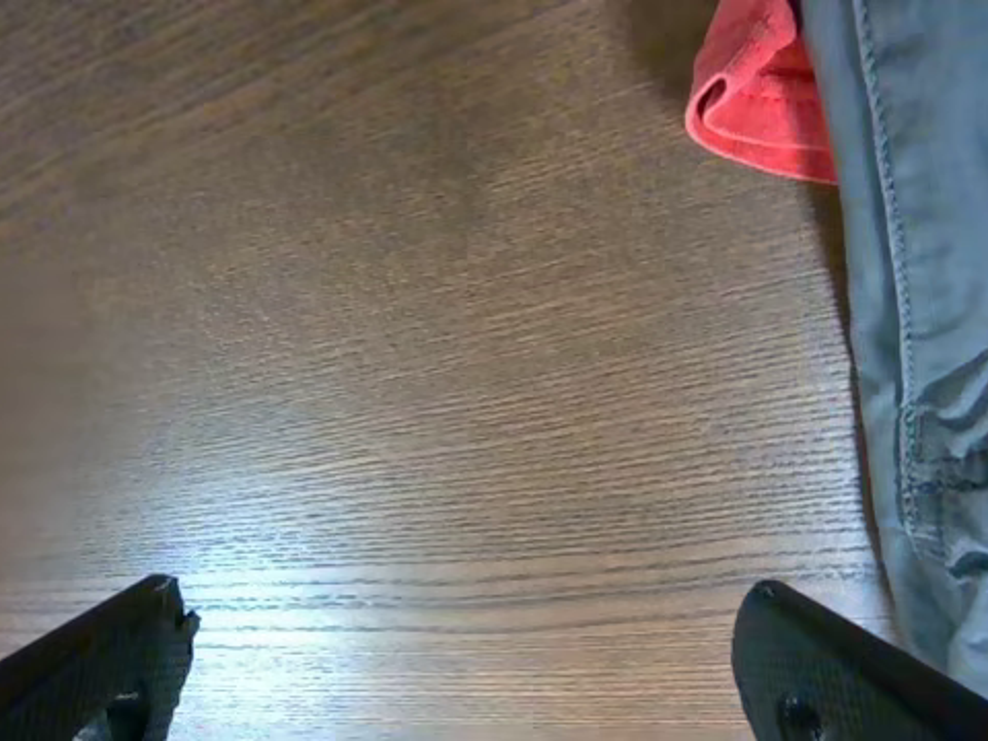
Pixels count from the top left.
Operator: How much space is there between your fingertips and the red garment located at <752, 112> (cm)?
Robot: About 11.8 cm.
